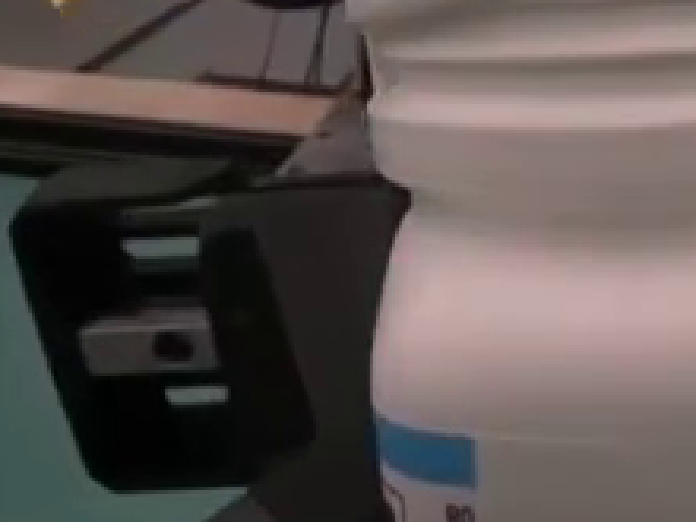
foreground pick, the surface at (210, 191) vs the surface at (564, 400): surface at (564, 400)
distance camera to the surface at (105, 1) (mm): 3618
depth at the surface at (545, 96) (mm): 67
the surface at (624, 286) observed depth (mm): 65
depth to the surface at (428, 83) (mm): 72
viewer distance to the surface at (466, 87) (mm): 70
